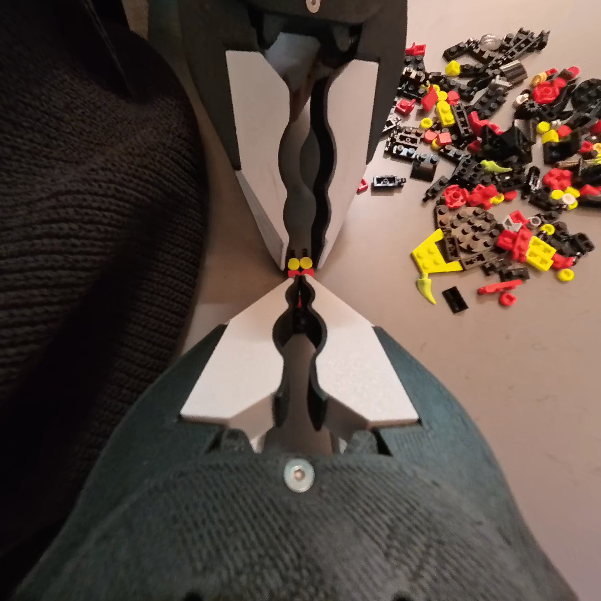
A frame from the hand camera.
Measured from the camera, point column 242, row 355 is 3.2 inches away.
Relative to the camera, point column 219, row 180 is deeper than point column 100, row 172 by 2.8 inches.
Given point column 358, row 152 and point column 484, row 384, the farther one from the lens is point column 484, row 384.
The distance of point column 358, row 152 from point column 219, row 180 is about 4.1 inches.
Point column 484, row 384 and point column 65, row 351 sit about 8.9 inches from each other.
